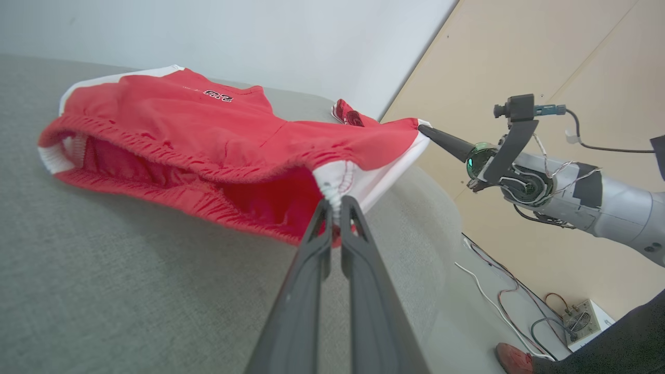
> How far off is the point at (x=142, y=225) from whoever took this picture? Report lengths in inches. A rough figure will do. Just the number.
7
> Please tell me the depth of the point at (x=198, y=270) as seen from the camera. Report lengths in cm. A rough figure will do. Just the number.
17
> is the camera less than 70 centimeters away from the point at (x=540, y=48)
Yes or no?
no
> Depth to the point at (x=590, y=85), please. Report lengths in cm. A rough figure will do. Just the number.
86
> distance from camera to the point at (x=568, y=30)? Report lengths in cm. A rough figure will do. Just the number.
85
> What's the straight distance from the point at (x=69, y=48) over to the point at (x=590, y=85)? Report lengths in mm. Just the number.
1447
